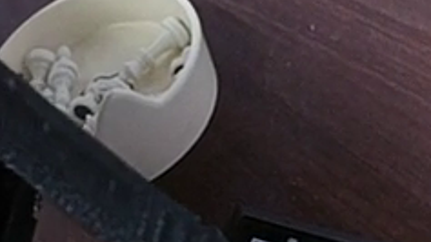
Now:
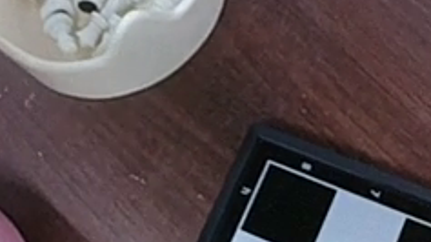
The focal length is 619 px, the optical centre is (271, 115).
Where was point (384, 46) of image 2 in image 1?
[373, 131]
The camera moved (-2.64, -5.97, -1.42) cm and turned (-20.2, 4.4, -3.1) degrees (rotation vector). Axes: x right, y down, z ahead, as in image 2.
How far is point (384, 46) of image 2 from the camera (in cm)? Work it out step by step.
Same point in image 1: (373, 131)
Lens distortion: small
Without the rotation = (373, 131) rotated by (20.2, -4.4, 3.1) degrees = (333, -89)
Disparity in y = -89 - 46 = -135 px
Pixels from centre = -89 - 115 = -204 px
Depth = (focal length * move down - pixels from centre * move ahead) / disparity = (619 * (-5.97) - (-204) * (-1.42)) / (-135) = (-3695.43 - 289.68) / (-135) = -3985.11 / (-135) = 29.5 cm
